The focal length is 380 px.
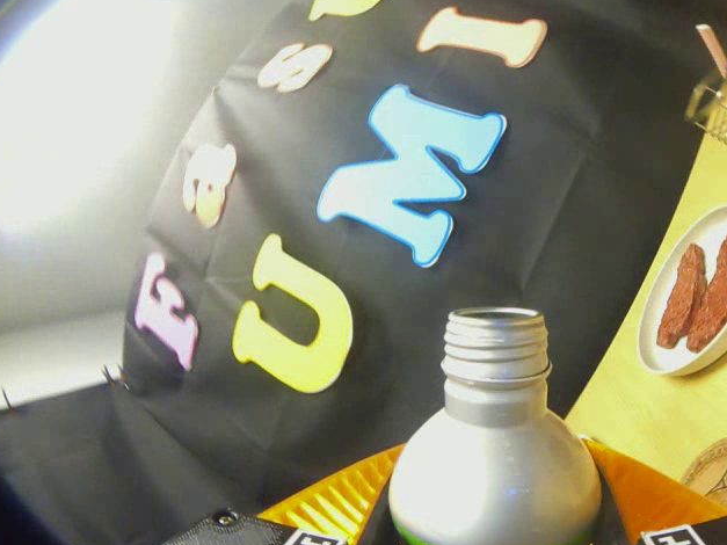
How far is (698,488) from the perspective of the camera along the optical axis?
0.405 feet

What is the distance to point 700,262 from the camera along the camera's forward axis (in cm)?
26.4

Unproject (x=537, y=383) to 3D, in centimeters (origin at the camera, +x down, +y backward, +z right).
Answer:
(3.4, -9.0, 4.5)

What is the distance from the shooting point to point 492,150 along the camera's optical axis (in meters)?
0.621

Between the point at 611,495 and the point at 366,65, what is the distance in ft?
3.060

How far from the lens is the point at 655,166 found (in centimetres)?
49.3

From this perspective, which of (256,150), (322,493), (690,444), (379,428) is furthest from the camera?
(256,150)

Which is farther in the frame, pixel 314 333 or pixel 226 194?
pixel 226 194

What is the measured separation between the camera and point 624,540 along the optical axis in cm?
5.2

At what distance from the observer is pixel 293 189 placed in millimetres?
809

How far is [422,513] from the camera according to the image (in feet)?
0.279

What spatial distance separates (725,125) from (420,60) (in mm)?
624

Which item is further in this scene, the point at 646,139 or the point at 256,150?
the point at 256,150

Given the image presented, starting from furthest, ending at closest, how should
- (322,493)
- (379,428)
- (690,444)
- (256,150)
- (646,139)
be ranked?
(256,150)
(379,428)
(646,139)
(690,444)
(322,493)

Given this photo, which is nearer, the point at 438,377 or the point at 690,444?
the point at 690,444

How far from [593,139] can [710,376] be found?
538mm

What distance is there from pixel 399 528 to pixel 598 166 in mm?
666

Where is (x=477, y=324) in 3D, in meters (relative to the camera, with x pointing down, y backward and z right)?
(0.015, -0.093, 0.029)

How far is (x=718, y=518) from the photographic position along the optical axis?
3.9cm

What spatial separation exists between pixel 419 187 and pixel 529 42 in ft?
1.445

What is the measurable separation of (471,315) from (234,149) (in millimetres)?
982

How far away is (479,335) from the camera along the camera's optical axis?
3.63 inches

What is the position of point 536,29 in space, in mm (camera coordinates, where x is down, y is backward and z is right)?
(-617, -602, 301)
